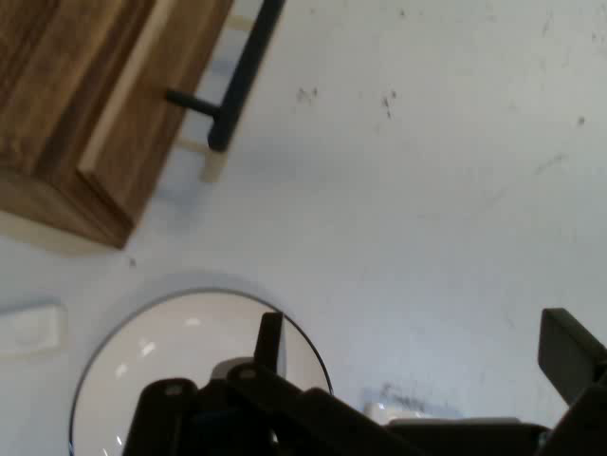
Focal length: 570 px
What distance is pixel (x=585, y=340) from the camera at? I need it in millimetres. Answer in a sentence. The z-distance from the camera to pixel (x=585, y=340) is 146 millimetres.
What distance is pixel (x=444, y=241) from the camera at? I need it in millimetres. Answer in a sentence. The z-distance from the camera to pixel (x=444, y=241) is 468 millimetres.
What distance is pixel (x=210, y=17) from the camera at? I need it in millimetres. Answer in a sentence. The z-distance from the camera to pixel (x=210, y=17) is 481 millimetres.
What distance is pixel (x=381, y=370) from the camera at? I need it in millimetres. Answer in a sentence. The z-distance from the camera to pixel (x=381, y=370) is 435 millimetres.
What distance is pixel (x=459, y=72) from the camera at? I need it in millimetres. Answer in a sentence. The z-distance from the camera to pixel (x=459, y=72) is 518 millimetres.
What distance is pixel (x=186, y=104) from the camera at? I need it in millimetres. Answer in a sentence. The z-distance from the camera to pixel (x=186, y=104) is 430 millimetres.
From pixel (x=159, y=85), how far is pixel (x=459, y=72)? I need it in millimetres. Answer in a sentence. From pixel (x=159, y=85) to pixel (x=459, y=72) it is 266 millimetres.
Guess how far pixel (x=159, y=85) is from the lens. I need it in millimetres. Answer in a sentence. The camera is separated from pixel (x=159, y=85) by 418 millimetres.
